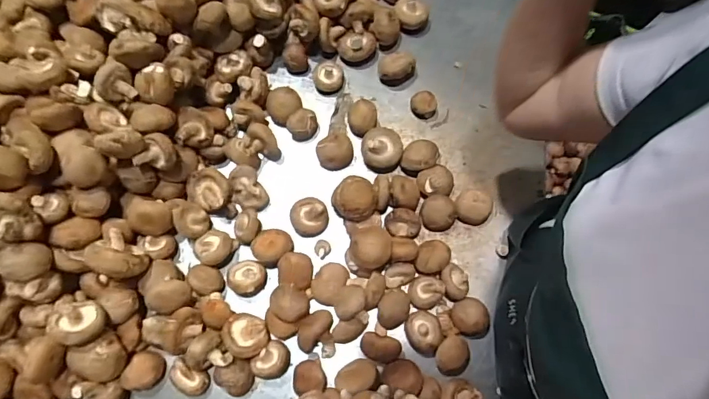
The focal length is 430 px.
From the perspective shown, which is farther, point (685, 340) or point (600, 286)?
point (600, 286)

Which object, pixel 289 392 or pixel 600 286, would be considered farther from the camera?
pixel 289 392

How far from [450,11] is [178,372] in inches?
24.96

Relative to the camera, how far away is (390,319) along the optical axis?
1.691 ft

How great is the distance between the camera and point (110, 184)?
535 millimetres

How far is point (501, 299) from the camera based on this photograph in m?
0.48

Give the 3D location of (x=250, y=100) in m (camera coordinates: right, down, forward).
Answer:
(-0.142, -0.135, 0.587)

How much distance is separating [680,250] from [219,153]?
0.51m

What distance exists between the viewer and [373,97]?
631mm

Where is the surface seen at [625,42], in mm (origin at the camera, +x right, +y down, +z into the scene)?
(199, -115, 315)

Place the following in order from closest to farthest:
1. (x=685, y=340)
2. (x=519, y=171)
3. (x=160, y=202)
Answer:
(x=685, y=340) → (x=160, y=202) → (x=519, y=171)

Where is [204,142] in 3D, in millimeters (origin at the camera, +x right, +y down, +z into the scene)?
(-198, -75, 564)

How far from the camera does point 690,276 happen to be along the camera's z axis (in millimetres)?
242

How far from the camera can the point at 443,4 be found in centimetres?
67.6

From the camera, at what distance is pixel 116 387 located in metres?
0.49

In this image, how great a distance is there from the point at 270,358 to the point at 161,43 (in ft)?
1.36

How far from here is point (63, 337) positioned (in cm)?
44.7

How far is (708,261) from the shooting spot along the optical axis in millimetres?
235

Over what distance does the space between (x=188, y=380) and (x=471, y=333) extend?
34.0cm

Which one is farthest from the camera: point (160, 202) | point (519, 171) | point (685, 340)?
point (519, 171)

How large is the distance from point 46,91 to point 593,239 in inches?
23.64

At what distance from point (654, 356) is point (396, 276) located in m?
0.31
